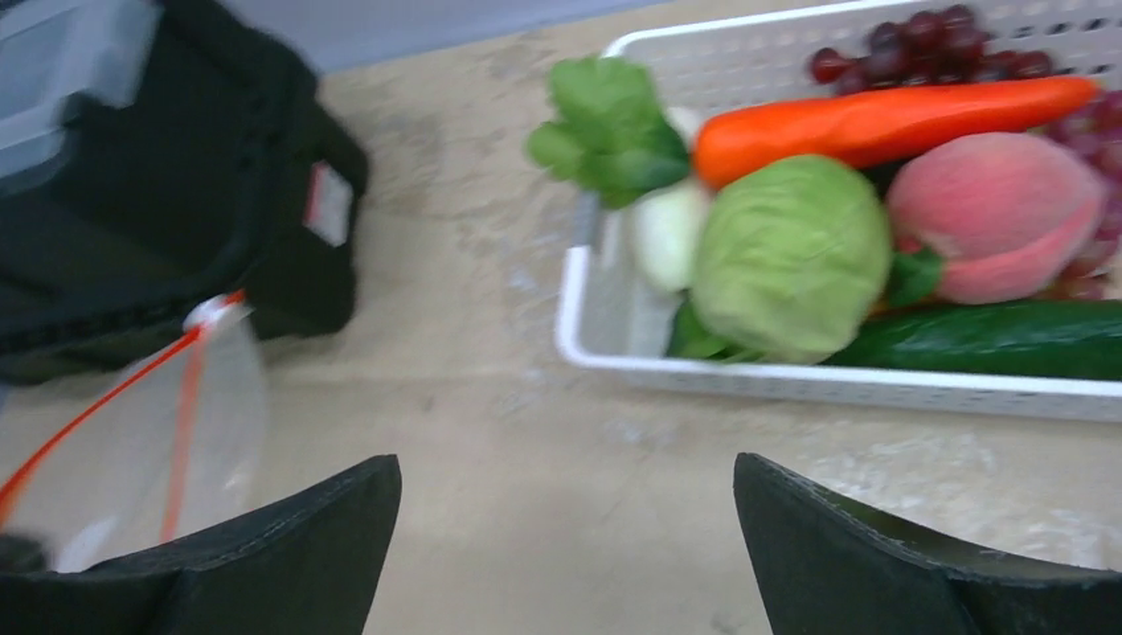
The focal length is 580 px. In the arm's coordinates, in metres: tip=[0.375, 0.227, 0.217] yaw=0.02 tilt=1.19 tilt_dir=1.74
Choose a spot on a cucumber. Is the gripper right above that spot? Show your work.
Cucumber: pixel (1030, 338)
Going straight down, the gripper lands at: (688, 528)
Error right in the image ≈ 0.157 m
Error up in the image ≈ 0.062 m
Image right, in the arm's axes = (cos(yaw), sin(yaw)) = (cos(0.02), sin(0.02)) = (1.000, 0.020)
Image up, in the arm's axes = (-sin(yaw), cos(yaw)) = (-0.020, 1.000)
Move = error right × image right + error up × image up = 0.157 × (1.000, 0.020) + 0.062 × (-0.020, 1.000) = (0.156, 0.065) m
Target = tip + move = (0.375, 0.227) + (0.156, 0.065) = (0.531, 0.292) m
Distance to move = √(0.156² + 0.065²) = 0.169 m
Lined up (within 0.02 m)? 0.169 ≥ 0.02, so no
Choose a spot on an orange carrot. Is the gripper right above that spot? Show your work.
Orange carrot: pixel (871, 128)
Going straight down, the gripper lands at: (688, 528)
Error right in the image ≈ 0.117 m
Error up in the image ≈ 0.167 m
Image right, in the arm's axes = (cos(yaw), sin(yaw)) = (cos(0.02), sin(0.02)) = (1.000, 0.020)
Image up, in the arm's axes = (-sin(yaw), cos(yaw)) = (-0.020, 1.000)
Move = error right × image right + error up × image up = 0.117 × (1.000, 0.020) + 0.167 × (-0.020, 1.000) = (0.114, 0.169) m
Target = tip + move = (0.375, 0.227) + (0.114, 0.169) = (0.489, 0.396) m
Distance to move = √(0.114² + 0.169²) = 0.204 m
Lined up (within 0.02 m)? 0.204 ≥ 0.02, so no
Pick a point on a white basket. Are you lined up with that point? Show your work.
White basket: pixel (727, 65)
Going straight down, the gripper lands at: (688, 528)
Error right in the image ≈ 0.059 m
Error up in the image ≈ 0.256 m
Image right, in the arm's axes = (cos(yaw), sin(yaw)) = (cos(0.02), sin(0.02)) = (1.000, 0.020)
Image up, in the arm's axes = (-sin(yaw), cos(yaw)) = (-0.020, 1.000)
Move = error right × image right + error up × image up = 0.059 × (1.000, 0.020) + 0.256 × (-0.020, 1.000) = (0.054, 0.257) m
Target = tip + move = (0.375, 0.227) + (0.054, 0.257) = (0.429, 0.484) m
Distance to move = √(0.054² + 0.257²) = 0.263 m
Lined up (within 0.02 m)? 0.263 ≥ 0.02, so no
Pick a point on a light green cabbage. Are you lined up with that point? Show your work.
Light green cabbage: pixel (797, 237)
Going straight down, the gripper lands at: (688, 528)
Error right in the image ≈ 0.073 m
Error up in the image ≈ 0.100 m
Image right, in the arm's axes = (cos(yaw), sin(yaw)) = (cos(0.02), sin(0.02)) = (1.000, 0.020)
Image up, in the arm's axes = (-sin(yaw), cos(yaw)) = (-0.020, 1.000)
Move = error right × image right + error up × image up = 0.073 × (1.000, 0.020) + 0.100 × (-0.020, 1.000) = (0.071, 0.101) m
Target = tip + move = (0.375, 0.227) + (0.071, 0.101) = (0.446, 0.328) m
Distance to move = √(0.071² + 0.101²) = 0.123 m
Lined up (within 0.02 m)? 0.123 ≥ 0.02, so no
